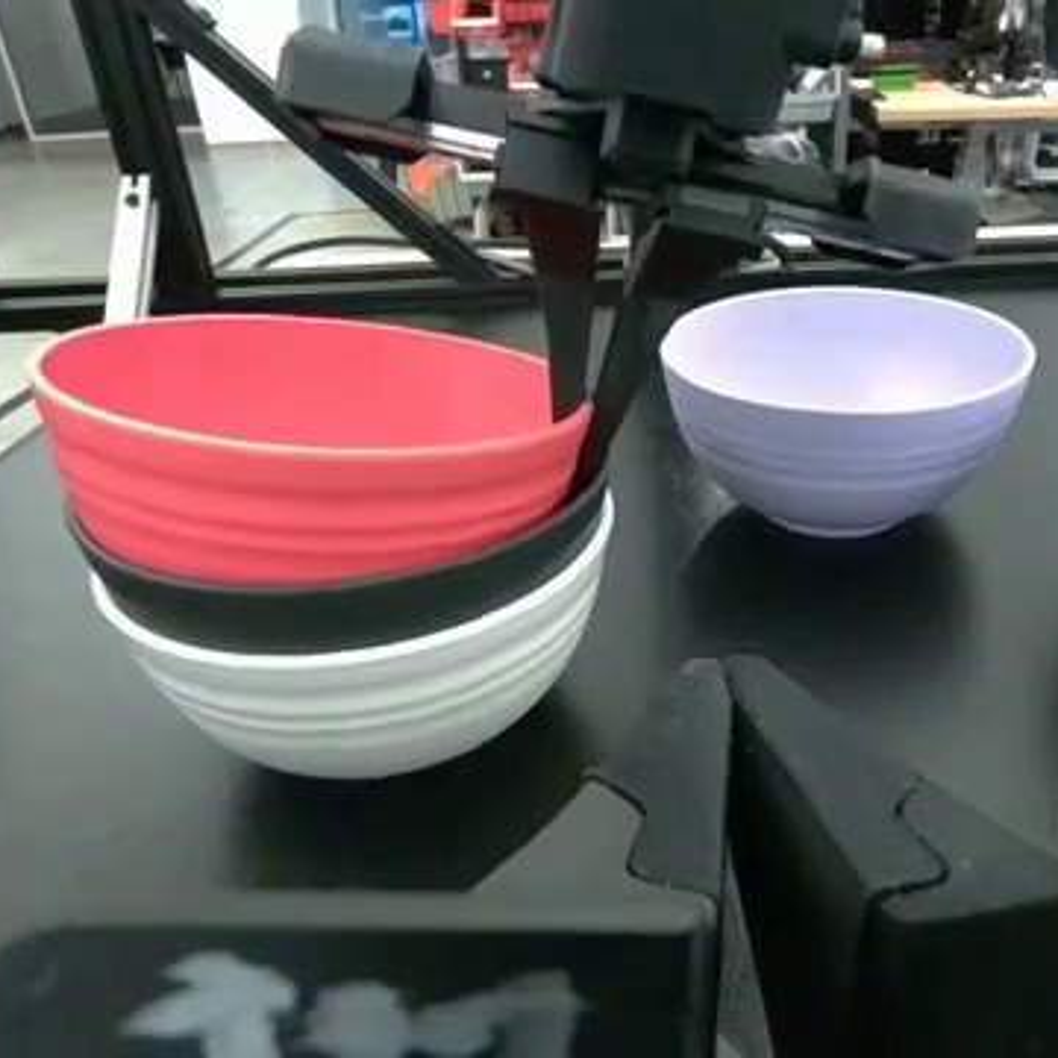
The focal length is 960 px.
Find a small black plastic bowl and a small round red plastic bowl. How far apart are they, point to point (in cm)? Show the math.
Small black plastic bowl: pixel (248, 618), depth ~ 21.5 cm
Small round red plastic bowl: pixel (371, 495), depth ~ 21.6 cm
Gap across the image ~ 3.9 cm
Depth gap = 21.6 - 21.5 = 0.1 cm
Distance = sqrt(gap across the image**2 + depth gap**2) = sqrt(3.9**2 + 0.1**2) = 3.9 cm
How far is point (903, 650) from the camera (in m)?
0.325
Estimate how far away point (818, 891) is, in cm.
7.0
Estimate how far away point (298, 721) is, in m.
0.225
